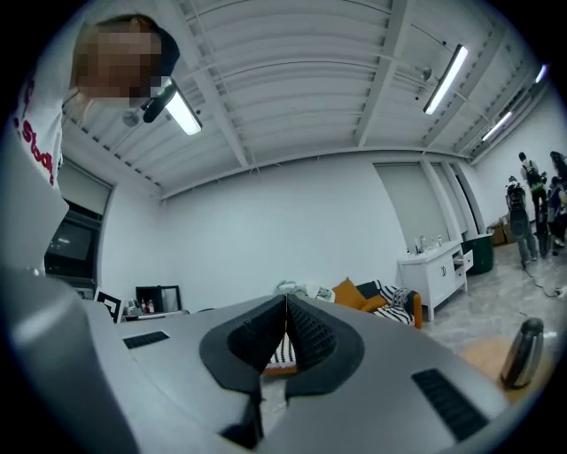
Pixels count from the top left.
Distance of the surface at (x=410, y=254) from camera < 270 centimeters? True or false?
True.

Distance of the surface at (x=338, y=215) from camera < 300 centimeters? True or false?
True.

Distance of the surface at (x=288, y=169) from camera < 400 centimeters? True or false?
True.

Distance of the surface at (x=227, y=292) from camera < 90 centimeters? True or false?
False.

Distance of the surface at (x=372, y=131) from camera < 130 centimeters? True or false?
False.

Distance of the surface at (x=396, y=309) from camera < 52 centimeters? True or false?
False.

